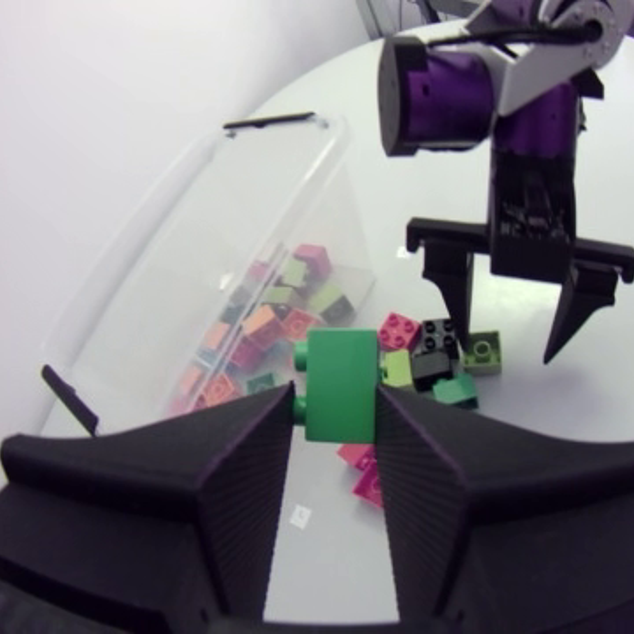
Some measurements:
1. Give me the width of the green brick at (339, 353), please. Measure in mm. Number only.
17
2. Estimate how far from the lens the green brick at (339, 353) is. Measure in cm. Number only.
10.1
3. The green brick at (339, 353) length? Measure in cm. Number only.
2.9
